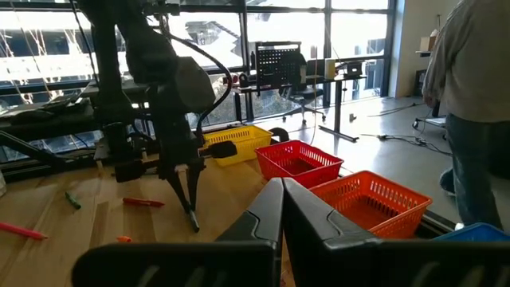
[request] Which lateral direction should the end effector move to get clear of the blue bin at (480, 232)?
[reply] left
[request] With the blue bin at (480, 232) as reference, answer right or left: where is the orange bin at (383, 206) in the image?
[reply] left
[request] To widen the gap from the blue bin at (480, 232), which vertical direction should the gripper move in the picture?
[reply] up
